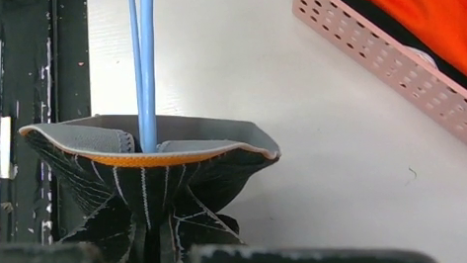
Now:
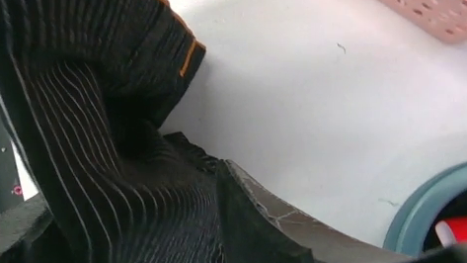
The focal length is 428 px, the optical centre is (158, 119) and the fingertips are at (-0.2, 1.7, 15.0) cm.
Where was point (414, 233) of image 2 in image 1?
out of view
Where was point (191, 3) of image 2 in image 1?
[273, 112]
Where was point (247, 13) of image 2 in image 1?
[321, 126]
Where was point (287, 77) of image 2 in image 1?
[355, 191]
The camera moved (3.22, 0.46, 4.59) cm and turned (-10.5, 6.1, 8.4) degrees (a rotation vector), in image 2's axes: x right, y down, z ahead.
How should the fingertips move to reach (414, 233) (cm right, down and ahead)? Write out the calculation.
In image 1: out of view, so can't triangulate
Depth by eye ≈ 27.5 cm
Right of the camera ≈ 16.6 cm
Down from the camera ≈ 7.4 cm
From the fingertips = (right, down, depth) − fingertips = (16.6, 7.4, 27.5) − (-0.2, 1.7, 15.0) = (16.8, 5.7, 12.5) cm
Would closing now pinch that exact spot? no
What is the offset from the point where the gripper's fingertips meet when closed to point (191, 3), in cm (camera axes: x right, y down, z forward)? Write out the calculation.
In image 1: (273, 112)
Lens distortion: small
With the camera's turn undone = (273, 112) rotated by (10.5, -6.1, -8.4) degrees = (219, 20)
Disparity in x = 219 − 191 = 28 px
Pixels from centre = 219 − 158 = 61 px
Depth = (focal length × move right − pixels from centre × move ahead) / disparity = (428 × 3.22 − 61 × 4.59) / 28 = (1378.16 − 279.99) / 28 = 1098.17 / 28 = 39.2 cm
Right of the camera = (x − centre x) × depth / focal length = (191 − 158) × 39.2 / 428 = 3.0 cm
Down from the camera = (y − centre y) × depth / focal length = (3 − 119) × 39.2 / 428 = -10.6 cm
From the fingertips = (right, down, depth) − fingertips = (3.0, -10.6, 39.2) − (-0.2, 1.7, 15.0) = (3.2, -12.3, 24.2) cm
Would closing now pinch that exact spot? no
